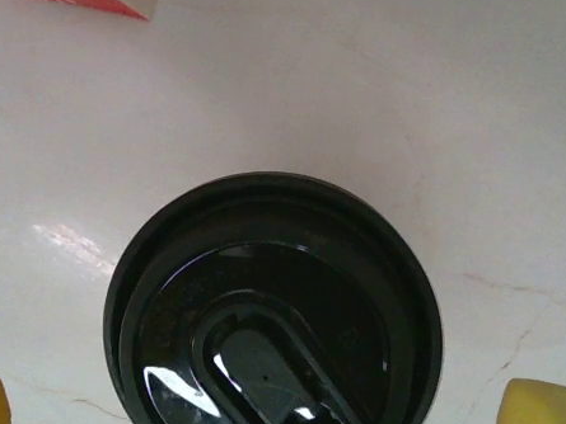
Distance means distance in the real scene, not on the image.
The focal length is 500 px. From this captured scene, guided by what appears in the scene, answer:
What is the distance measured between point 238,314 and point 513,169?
0.14 meters

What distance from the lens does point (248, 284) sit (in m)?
0.12

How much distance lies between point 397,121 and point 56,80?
0.15 m

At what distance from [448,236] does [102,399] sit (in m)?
0.18

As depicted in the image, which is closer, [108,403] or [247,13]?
[247,13]

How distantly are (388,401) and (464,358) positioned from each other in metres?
0.12

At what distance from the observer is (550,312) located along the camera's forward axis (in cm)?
21.4

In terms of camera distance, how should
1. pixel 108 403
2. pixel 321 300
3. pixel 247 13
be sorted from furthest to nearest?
pixel 108 403 → pixel 247 13 → pixel 321 300

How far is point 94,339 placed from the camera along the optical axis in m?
0.23

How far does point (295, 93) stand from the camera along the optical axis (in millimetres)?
210

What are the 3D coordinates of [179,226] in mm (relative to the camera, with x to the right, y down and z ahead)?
(-26, 4, 123)

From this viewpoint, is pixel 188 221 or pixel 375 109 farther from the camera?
pixel 375 109

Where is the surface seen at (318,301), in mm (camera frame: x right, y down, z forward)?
(8, 20, 114)

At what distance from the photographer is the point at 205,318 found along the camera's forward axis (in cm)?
11.6

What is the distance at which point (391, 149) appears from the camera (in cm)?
21.0

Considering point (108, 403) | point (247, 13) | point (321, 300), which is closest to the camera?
point (321, 300)

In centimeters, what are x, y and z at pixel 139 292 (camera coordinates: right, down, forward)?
(-3.5, 2.0, 11.9)

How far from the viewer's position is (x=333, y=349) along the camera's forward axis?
11.5 cm

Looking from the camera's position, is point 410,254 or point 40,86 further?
point 40,86

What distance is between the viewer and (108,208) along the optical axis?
222 millimetres

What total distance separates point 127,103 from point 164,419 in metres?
0.14

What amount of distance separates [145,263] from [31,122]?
13.4 centimetres

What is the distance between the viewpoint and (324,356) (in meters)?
0.12
